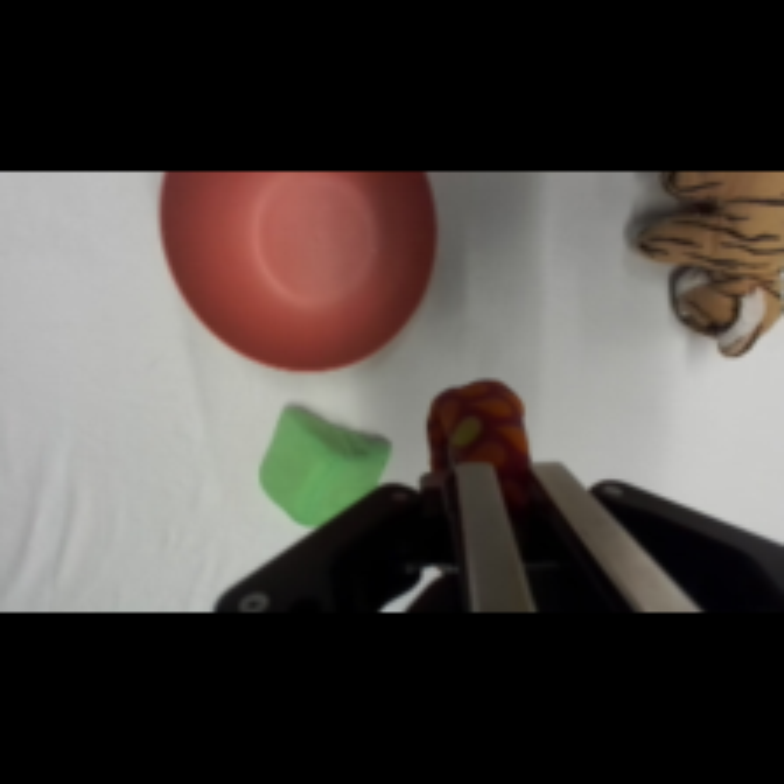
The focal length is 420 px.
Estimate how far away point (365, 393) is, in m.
0.351
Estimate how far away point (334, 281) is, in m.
0.323
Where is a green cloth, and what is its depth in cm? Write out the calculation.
Position in the image: (313, 470)
Endpoints: (304, 522), (337, 430)
Size in pixels = sqrt((337 - 304)**2 + (522 - 430)**2) = 98 px
Real size ~ 7.8 cm
Depth = focal length * real size / size in pixels = 420 * 7.8 / 98 = 33.4 cm
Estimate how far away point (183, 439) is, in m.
0.370
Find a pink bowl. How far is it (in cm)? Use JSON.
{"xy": [295, 271], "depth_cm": 32.2}
